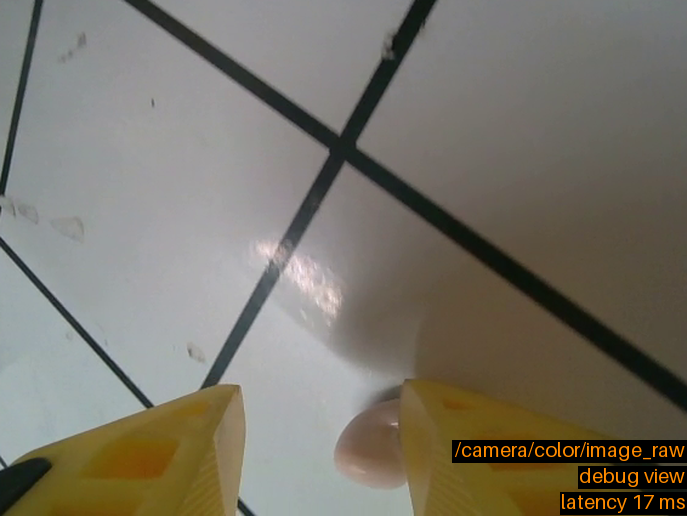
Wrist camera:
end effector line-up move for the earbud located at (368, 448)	10 mm right and 12 mm down
